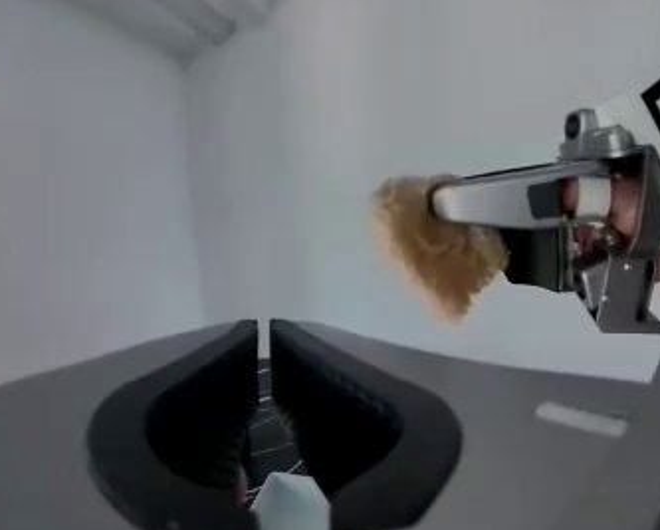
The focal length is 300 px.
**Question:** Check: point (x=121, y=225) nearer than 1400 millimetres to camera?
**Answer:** yep

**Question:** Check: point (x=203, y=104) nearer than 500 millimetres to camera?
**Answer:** nope

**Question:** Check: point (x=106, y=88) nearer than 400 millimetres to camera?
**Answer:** nope

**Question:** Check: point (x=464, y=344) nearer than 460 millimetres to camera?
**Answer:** nope

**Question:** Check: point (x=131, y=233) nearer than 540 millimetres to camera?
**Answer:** nope

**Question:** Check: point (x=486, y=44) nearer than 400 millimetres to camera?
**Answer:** nope

